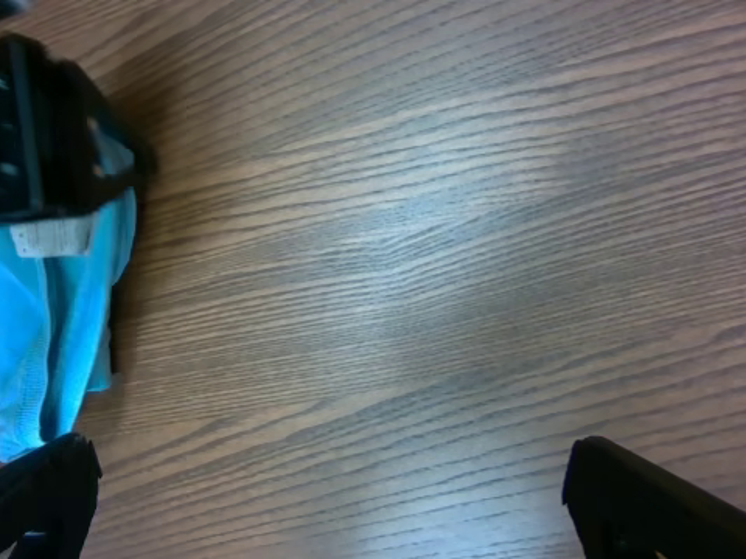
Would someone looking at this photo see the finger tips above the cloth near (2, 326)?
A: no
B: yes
A
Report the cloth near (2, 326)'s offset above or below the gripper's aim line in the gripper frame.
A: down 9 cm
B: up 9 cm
A
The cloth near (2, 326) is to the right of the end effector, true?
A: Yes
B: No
B
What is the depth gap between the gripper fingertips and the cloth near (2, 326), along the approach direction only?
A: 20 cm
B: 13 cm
A
